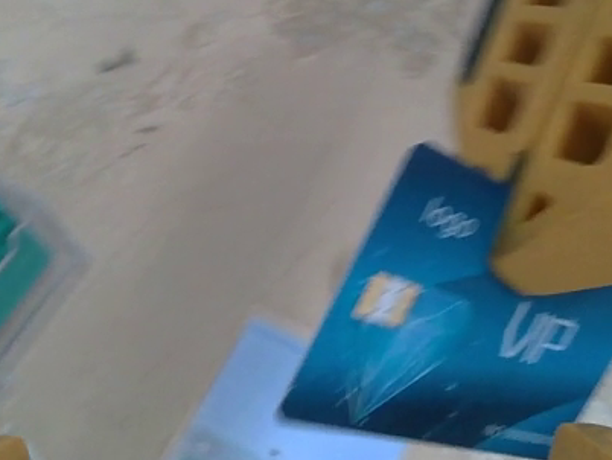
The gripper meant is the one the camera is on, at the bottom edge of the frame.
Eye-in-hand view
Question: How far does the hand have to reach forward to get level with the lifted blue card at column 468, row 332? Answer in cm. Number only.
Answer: 2.5

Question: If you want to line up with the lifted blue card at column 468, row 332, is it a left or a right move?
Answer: right

